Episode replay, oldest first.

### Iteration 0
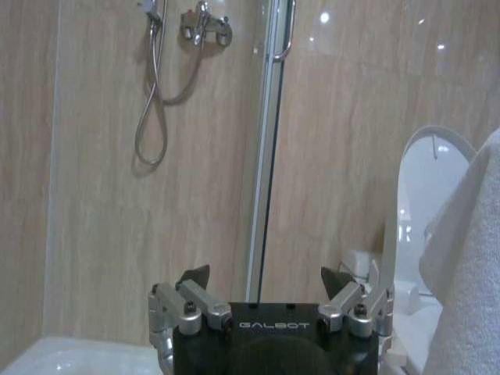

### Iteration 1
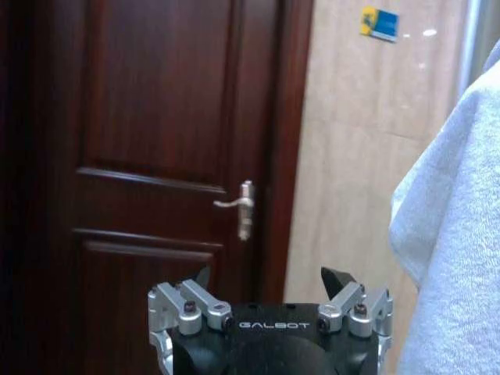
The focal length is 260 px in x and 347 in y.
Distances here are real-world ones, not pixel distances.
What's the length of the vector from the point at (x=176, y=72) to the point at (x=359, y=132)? 57.5 cm
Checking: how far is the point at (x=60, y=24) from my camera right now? 70.4 cm
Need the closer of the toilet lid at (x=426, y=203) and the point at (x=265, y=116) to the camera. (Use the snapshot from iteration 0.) the point at (x=265, y=116)
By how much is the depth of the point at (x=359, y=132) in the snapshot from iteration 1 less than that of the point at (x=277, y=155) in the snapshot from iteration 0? 30.9 cm
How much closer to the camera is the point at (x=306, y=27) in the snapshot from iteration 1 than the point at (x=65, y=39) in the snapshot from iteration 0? 27.9 cm
